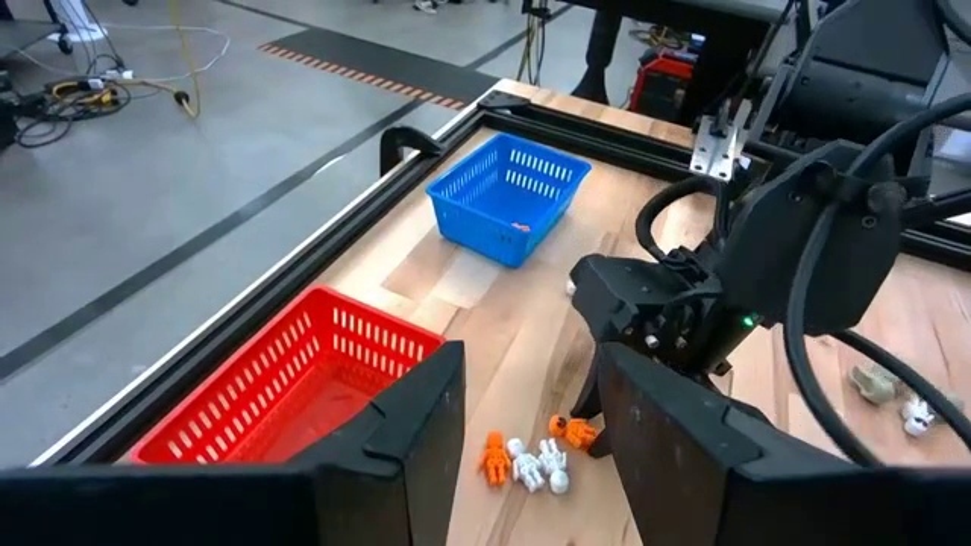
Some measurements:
How far is the red basket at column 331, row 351 laterally from where the fingertips are (centimeters)? Tell me briefly.
Answer: About 13.1 centimeters left.
In the direction the gripper is pointing, how far off is the red basket (centimeters)? Tell me briefly.
Answer: About 23.3 centimeters.
